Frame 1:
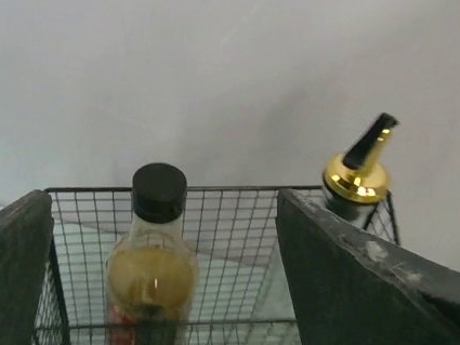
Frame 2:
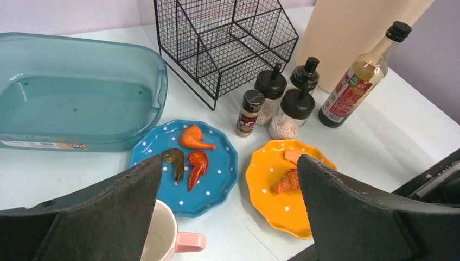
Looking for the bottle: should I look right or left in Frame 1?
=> Left
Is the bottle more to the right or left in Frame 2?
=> Right
